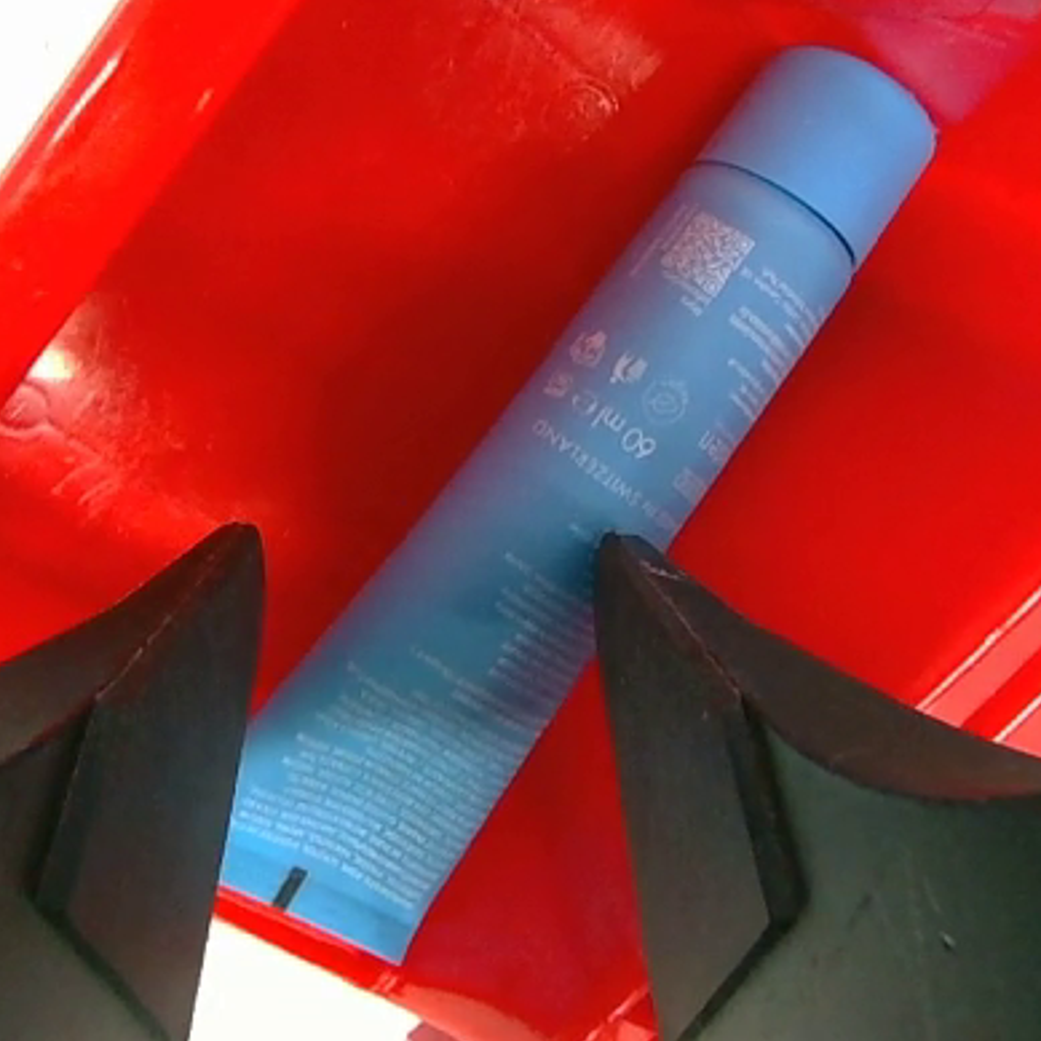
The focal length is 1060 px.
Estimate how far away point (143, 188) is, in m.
0.080
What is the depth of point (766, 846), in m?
0.071
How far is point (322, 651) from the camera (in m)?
0.151
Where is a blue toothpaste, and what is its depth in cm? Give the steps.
Position in the image: (386, 747)
Endpoints: (283, 906), (847, 57)
Apparent size = √((847 - 283)² + (906 - 57)²) = 1019 px
Real size ≈ 14.6 cm
Depth = focal length × real size / apparent size = 1060 × 14.6 / 1019 = 15.2 cm
